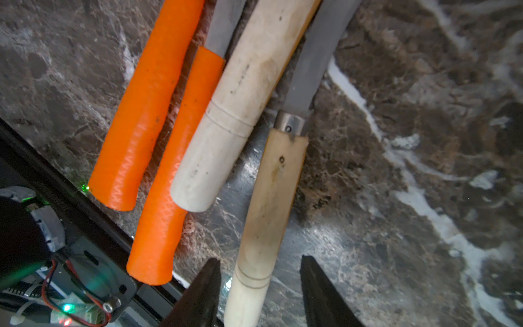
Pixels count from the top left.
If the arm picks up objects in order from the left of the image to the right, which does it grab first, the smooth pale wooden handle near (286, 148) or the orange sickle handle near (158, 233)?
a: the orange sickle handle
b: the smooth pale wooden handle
a
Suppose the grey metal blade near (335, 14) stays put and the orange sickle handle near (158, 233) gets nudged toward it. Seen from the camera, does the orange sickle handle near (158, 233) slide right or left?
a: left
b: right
b
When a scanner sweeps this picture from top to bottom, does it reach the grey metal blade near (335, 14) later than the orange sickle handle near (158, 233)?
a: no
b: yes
a
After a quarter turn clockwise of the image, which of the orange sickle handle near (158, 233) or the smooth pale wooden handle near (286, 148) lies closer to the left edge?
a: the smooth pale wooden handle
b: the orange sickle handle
b
